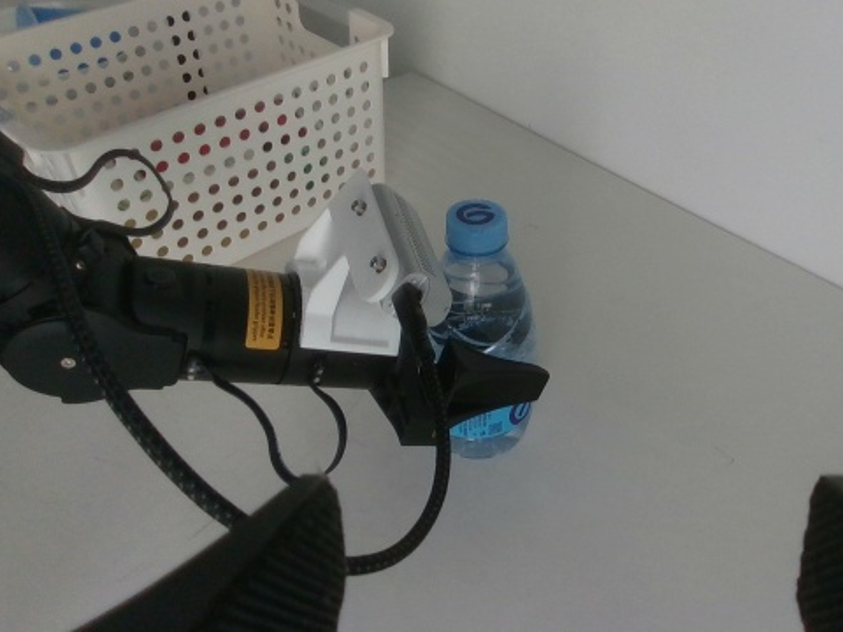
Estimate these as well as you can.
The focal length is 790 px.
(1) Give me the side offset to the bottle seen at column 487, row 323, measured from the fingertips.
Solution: For the bottle seen at column 487, row 323: 3.3 centimetres to the left.
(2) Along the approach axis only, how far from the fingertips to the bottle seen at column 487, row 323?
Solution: Around 28.9 centimetres to go.
